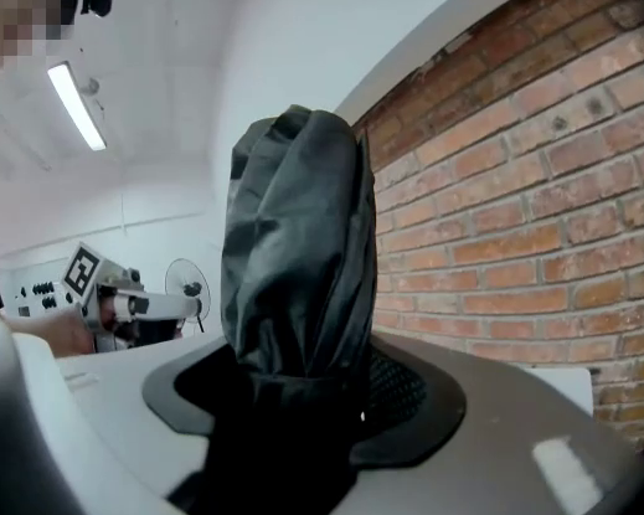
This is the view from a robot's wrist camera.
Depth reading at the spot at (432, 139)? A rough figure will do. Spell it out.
One foot
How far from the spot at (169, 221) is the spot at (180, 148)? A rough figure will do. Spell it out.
Four feet
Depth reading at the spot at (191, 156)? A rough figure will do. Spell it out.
Eight feet
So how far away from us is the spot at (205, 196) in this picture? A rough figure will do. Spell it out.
Eight feet
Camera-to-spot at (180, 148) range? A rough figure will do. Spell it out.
Seven feet
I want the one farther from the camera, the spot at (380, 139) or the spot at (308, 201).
The spot at (380, 139)
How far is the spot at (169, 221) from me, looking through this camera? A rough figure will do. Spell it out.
Seven feet
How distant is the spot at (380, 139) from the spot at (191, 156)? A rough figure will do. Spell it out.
Eleven feet
